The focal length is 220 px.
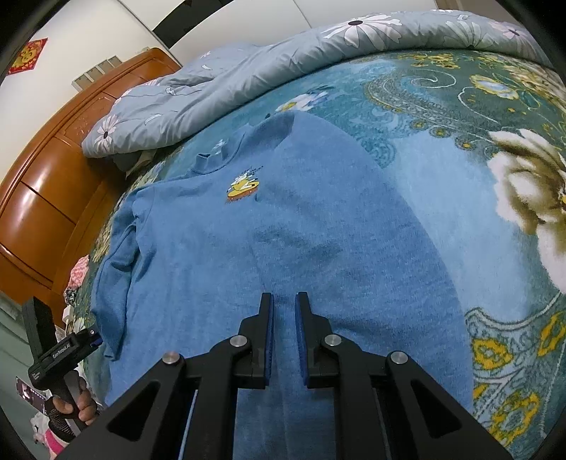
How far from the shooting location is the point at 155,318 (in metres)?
0.195

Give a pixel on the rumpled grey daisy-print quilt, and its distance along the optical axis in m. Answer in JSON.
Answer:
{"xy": [248, 74], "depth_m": 0.424}

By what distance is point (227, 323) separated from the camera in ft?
0.483

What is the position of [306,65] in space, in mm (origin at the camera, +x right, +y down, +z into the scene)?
(54, -393, 355)

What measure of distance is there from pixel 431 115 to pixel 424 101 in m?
0.035

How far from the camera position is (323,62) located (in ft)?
1.132

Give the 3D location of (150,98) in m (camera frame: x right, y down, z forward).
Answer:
(-0.513, -0.567, 0.589)

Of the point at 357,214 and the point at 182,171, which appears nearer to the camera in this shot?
the point at 357,214

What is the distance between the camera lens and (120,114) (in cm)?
55.0

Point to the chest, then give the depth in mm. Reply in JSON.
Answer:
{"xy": [269, 248], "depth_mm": 159}

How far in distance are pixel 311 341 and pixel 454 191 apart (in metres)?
0.134

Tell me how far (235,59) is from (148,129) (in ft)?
2.029

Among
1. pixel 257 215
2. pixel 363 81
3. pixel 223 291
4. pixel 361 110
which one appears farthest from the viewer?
pixel 363 81

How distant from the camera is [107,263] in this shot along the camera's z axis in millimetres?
259

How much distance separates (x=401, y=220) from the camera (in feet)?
0.399

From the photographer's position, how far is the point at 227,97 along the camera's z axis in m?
0.442

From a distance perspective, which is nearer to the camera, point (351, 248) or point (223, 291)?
point (351, 248)

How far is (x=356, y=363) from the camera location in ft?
0.211

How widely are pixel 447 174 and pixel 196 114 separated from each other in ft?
1.975
